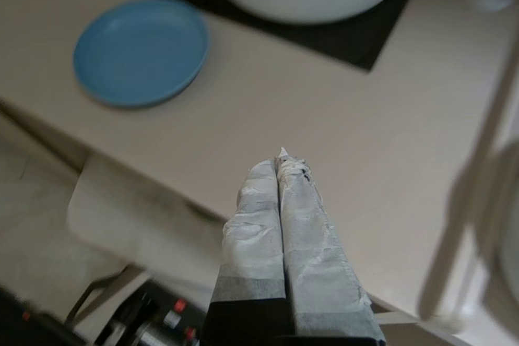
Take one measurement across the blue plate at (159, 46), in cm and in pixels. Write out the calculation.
Real size ≈ 18.3 cm
Edge pixels: (75, 74), (207, 31)
Apparent size = √((207 − 75)² + (74 − 31)²) = 139 px
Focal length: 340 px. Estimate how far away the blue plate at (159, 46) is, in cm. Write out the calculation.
Distance from the camera = focal length × real size / apparent size = 340 × 18.3 / 139 = 44.8 cm
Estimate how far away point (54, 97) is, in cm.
44.1
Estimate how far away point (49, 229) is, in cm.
143.6
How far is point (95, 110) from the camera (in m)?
0.430
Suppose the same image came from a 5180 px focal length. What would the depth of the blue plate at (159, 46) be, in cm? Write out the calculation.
Distance from the camera = focal length × real size / apparent size = 5180 × 18.3 / 139 = 682.0 cm
